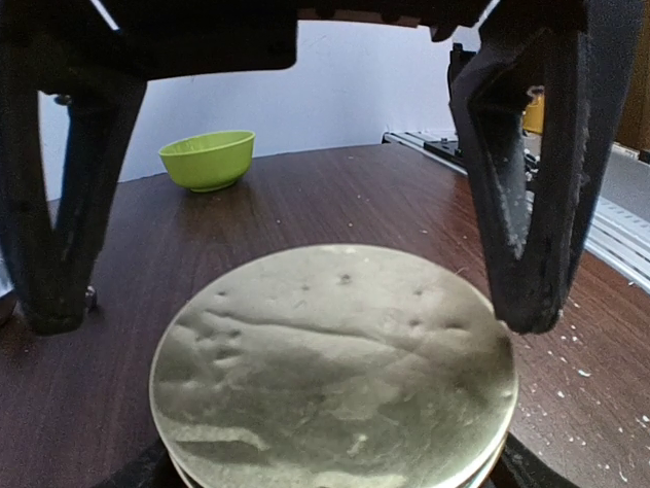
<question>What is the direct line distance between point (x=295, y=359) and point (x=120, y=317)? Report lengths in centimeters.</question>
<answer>16.6 cm</answer>
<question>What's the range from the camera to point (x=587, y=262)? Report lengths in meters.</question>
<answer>0.209 m</answer>
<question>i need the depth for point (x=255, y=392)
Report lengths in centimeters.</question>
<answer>6.2 cm</answer>
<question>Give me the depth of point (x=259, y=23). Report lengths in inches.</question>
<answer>3.1 in</answer>
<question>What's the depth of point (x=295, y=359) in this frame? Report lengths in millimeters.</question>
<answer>68 mm</answer>
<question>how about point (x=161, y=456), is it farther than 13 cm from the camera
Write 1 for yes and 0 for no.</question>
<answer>0</answer>
